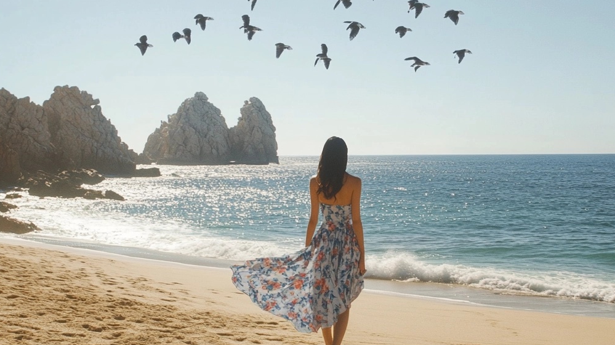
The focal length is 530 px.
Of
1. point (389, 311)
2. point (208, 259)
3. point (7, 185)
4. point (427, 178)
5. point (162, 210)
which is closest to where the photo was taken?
point (389, 311)

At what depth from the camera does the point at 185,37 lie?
9810mm

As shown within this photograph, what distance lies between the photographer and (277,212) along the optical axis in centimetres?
3142

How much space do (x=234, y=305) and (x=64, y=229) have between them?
1378cm

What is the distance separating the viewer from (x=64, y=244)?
14955 millimetres

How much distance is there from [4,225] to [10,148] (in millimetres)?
28007

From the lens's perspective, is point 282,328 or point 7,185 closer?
point 282,328

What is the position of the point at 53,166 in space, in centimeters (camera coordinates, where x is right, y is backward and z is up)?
(-2328, -4975, 50)

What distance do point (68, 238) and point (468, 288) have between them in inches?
471

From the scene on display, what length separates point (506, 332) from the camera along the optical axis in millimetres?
6763

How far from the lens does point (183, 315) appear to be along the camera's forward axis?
234 inches

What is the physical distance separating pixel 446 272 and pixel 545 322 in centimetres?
463

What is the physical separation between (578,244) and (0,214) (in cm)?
2250

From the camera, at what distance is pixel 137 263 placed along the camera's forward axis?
38.7 ft

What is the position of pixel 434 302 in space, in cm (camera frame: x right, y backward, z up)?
(228, -927, -232)

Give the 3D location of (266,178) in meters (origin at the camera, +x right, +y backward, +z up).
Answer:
(-5.60, -73.93, -0.85)

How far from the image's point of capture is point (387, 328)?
6644 mm

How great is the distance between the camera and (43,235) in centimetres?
1660

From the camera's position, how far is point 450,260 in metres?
14.9

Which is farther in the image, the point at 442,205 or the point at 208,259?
the point at 442,205

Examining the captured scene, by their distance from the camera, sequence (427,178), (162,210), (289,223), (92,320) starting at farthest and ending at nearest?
(427,178) → (162,210) → (289,223) → (92,320)

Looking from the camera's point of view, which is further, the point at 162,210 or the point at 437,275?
the point at 162,210

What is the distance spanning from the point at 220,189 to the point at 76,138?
748 inches
